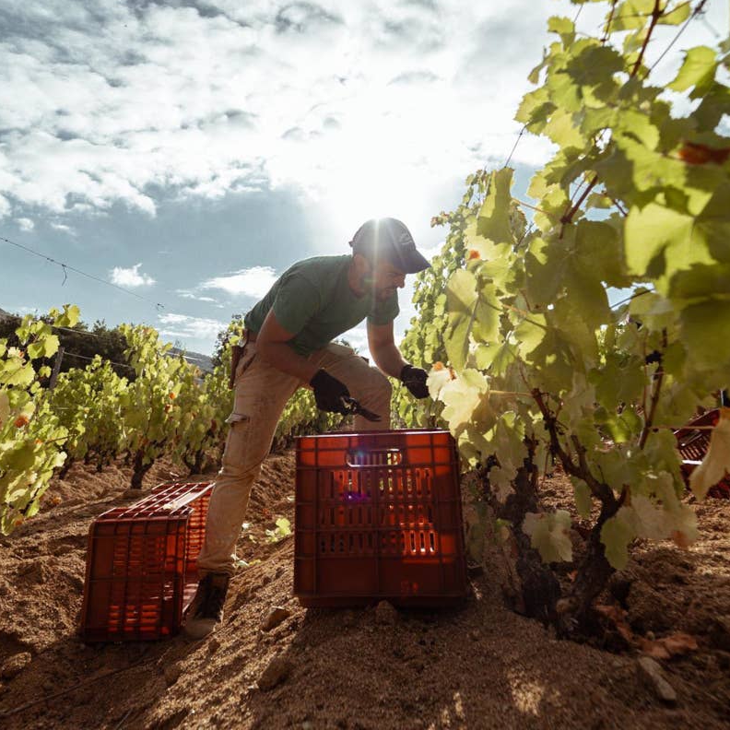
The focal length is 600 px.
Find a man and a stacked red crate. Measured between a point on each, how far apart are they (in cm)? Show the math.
Man: pixel (308, 364), depth ≈ 189.0 cm
Stacked red crate: pixel (378, 519), depth ≈ 137.6 cm
Offset in the image plane ≈ 42.8 cm
Depth offset = 189.0 − 137.6 = 51.4 cm
Straight-line distance = √(offset in the image plane² + depth offset²) = √(42.8² + 51.4²) = 66.9 cm
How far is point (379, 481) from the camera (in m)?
1.39
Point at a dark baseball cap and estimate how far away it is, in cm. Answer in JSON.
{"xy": [389, 245], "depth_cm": 192.6}
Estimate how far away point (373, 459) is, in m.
1.40
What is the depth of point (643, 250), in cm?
68.3
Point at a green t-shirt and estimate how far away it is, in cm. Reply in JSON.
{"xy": [319, 303], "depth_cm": 194.0}
